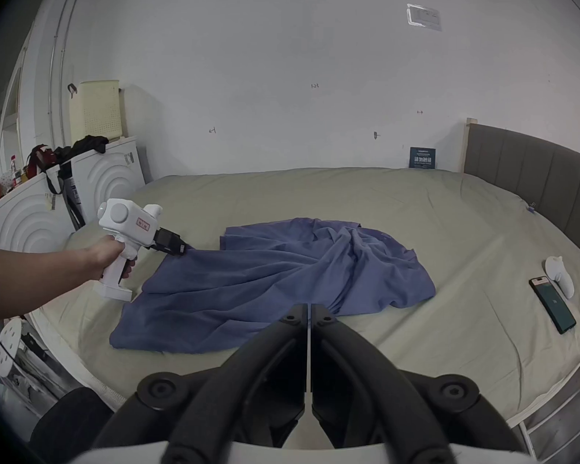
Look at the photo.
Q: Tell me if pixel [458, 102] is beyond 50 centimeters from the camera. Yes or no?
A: yes
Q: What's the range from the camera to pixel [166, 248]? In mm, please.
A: Somewhere near 409 millimeters.
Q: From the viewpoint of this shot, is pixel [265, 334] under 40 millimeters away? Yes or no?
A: no
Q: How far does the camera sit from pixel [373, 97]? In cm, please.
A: I'd say 91.4 centimeters.
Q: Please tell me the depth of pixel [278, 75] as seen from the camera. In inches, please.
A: Close to 36.6 inches.
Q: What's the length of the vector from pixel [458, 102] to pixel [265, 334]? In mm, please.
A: Estimated: 1486 millimeters.
